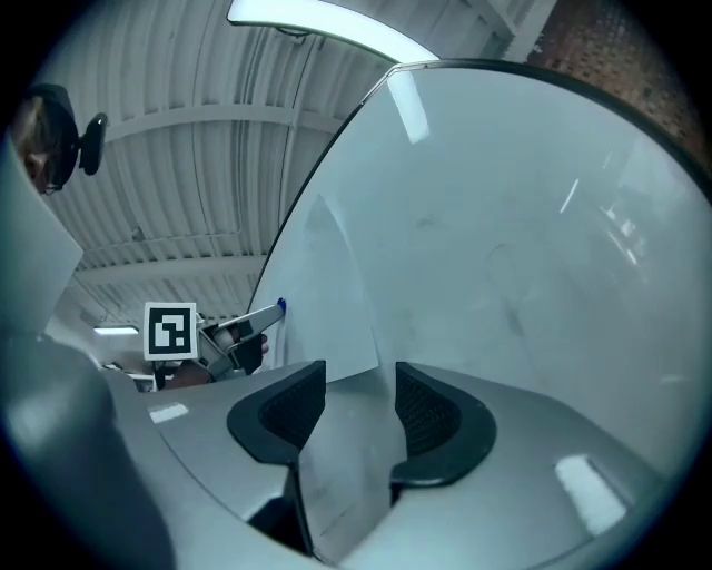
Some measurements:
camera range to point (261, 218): 147 cm
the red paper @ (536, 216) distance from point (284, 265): No red paper in view
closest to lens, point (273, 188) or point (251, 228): Point (273, 188)
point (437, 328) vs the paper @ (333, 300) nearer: Point (437, 328)
